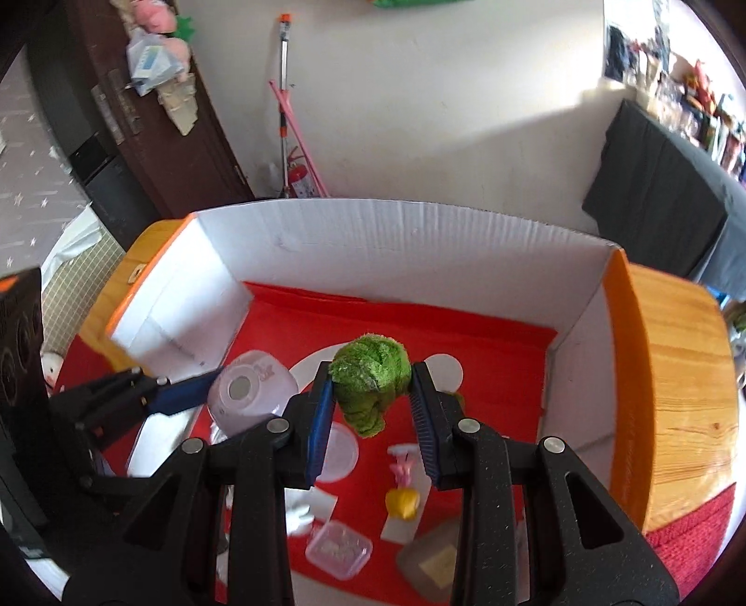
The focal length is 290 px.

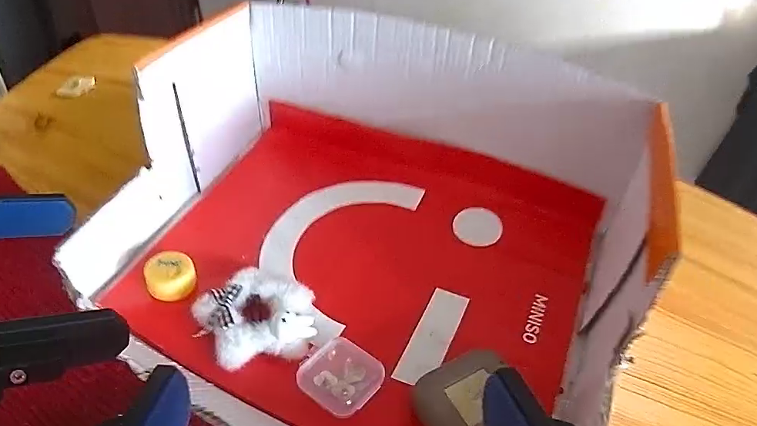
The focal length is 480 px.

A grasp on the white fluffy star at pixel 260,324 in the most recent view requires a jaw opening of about 5.9 centimetres.
